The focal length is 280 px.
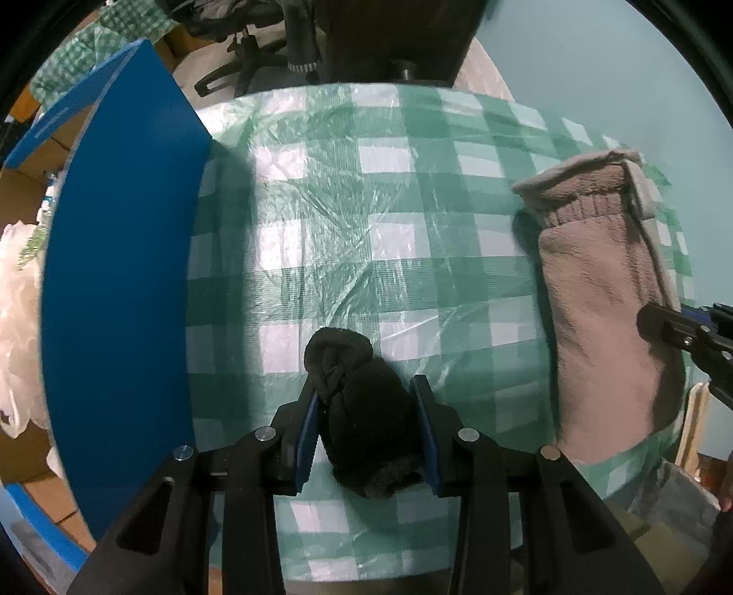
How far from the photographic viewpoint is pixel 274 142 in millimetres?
163

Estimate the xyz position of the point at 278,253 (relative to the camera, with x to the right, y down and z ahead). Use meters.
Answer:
(-0.051, -0.032, 0.158)

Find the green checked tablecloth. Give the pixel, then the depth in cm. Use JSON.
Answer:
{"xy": [367, 238], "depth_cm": 16.1}

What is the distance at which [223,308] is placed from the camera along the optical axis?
15.4 centimetres

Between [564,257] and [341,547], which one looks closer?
[564,257]

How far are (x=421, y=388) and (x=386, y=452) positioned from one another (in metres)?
0.029

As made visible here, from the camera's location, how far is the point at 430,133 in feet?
0.552

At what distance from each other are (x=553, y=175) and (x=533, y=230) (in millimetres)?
70

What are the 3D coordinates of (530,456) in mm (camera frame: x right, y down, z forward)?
(51, 46, 67)

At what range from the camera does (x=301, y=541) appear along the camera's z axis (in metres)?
0.142

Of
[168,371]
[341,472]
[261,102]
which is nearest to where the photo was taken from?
[341,472]

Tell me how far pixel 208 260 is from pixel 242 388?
8.2cm

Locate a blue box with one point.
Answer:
(119, 284)

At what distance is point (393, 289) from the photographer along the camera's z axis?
15.9cm

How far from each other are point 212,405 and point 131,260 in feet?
0.324

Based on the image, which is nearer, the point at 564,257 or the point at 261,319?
the point at 564,257

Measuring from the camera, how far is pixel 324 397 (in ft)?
0.331

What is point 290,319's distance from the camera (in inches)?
6.13

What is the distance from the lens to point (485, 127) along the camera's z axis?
0.560 feet

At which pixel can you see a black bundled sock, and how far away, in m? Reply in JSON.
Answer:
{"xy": [362, 412], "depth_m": 0.095}
